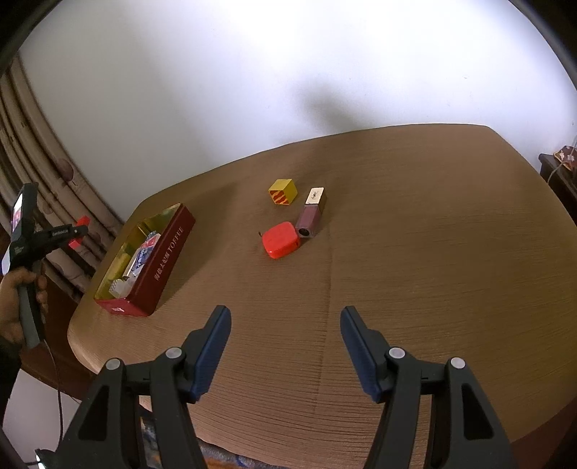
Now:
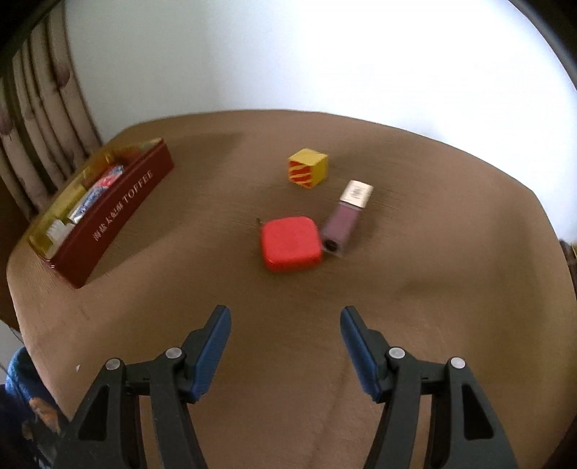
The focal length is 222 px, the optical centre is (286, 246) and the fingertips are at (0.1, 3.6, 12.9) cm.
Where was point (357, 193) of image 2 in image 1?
[314, 195]
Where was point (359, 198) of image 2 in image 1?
[316, 198]
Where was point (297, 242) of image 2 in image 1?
[283, 237]
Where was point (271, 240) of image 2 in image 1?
[268, 242]
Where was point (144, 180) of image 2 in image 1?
[178, 234]
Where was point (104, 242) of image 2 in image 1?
[162, 281]
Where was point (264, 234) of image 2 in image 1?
[264, 240]
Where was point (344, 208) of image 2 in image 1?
[308, 208]
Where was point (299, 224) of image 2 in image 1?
[283, 227]
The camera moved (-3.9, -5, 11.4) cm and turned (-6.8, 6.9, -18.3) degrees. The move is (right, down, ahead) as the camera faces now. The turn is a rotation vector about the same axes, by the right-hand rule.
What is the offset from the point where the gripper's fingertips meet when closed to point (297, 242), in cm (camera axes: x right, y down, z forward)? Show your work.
Match in image 1: (283, 237)
Lens distortion: small
Corrected for the turn = (283, 237) rotated by (6.8, -6.9, 18.3) degrees = (264, 206)
Parallax in y = 206 − 242 = -36 px
Pixels from centre = 206 − 246 = -40 px
Depth = (focal length × move down − pixels from centre × move ahead) ÷ parallax = (222 × (-5) − (-40) × 11.4) ÷ (-36) = (-1110 − (-456)) ÷ (-36) = -654 ÷ (-36) = 18.2 cm
Right of the camera = (x − centre x) × depth ÷ focal length = (297 − 286) × 18.2 ÷ 222 = 0.9 cm
Down from the camera = (y − centre y) × depth ÷ focal length = (242 − 246) × 18.2 ÷ 222 = -0.3 cm
From the fingertips = (right, down, depth) − fingertips = (0.9, -0.3, 18.2) − (0.1, 3.6, 12.9) = (0.8, -3.9, 5.3) cm
Between the fingers? no
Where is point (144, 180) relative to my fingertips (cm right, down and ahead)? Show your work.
Match in image 1: (178, 234)
Lens distortion: too large to triangulate
Estimated depth ≈ 24.4 cm
Right of the camera ≈ -19.2 cm
Down from the camera ≈ -8.9 cm
From the fingertips = (right, down, depth) − fingertips = (-19.2, -8.9, 24.4) − (0.1, 3.6, 12.9) = (-19.3, -12.5, 11.5) cm
Between the fingers? no
